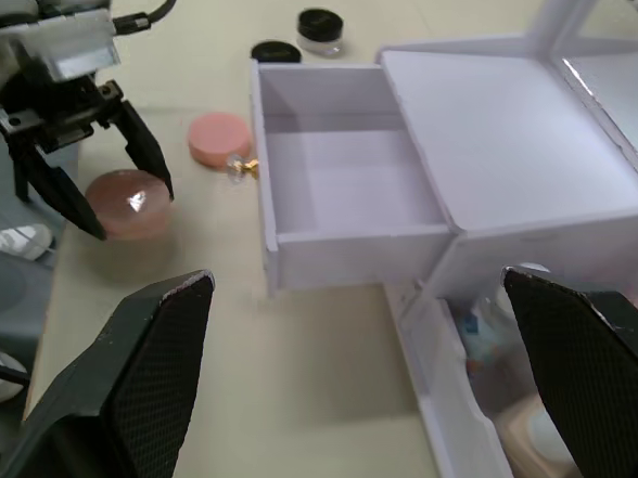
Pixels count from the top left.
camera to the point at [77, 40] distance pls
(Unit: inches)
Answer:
8.6 in
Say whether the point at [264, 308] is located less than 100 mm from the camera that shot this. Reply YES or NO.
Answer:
NO
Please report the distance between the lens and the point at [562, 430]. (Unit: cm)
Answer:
7.9 cm
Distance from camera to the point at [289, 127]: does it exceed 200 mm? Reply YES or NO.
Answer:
YES
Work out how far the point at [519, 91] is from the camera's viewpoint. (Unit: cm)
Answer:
28.1 cm
